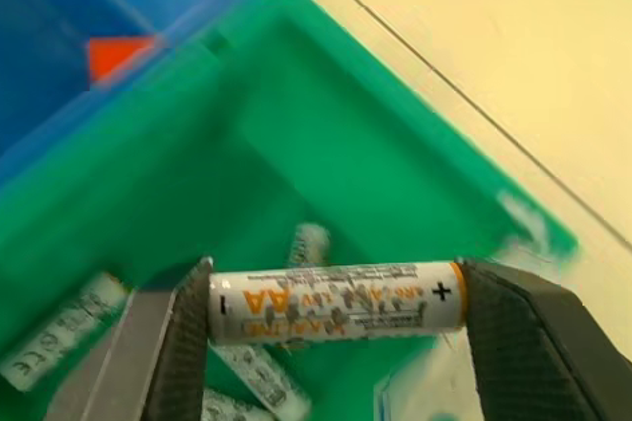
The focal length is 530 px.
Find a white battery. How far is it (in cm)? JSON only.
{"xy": [384, 301], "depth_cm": 9.6}
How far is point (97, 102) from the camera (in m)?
0.144
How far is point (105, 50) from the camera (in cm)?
21.7
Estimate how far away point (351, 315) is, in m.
0.096
